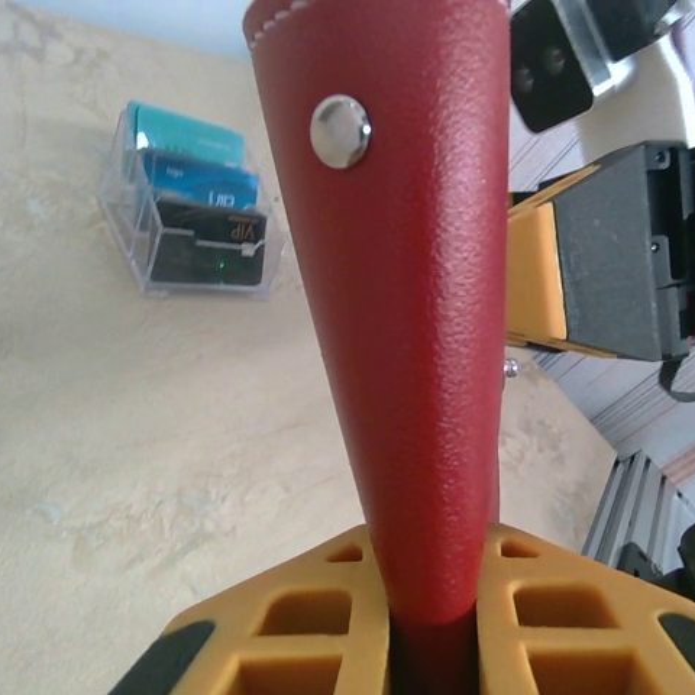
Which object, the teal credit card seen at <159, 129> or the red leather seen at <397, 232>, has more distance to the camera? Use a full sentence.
Between the teal credit card seen at <159, 129> and the red leather seen at <397, 232>, the object deeper in the scene is the teal credit card.
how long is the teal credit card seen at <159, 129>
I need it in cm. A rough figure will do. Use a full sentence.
End to end, the teal credit card seen at <159, 129> spans about 9 cm.
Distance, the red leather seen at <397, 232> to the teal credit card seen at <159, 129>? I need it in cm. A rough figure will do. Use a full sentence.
The straight-line distance between the red leather seen at <397, 232> and the teal credit card seen at <159, 129> is 42 cm.
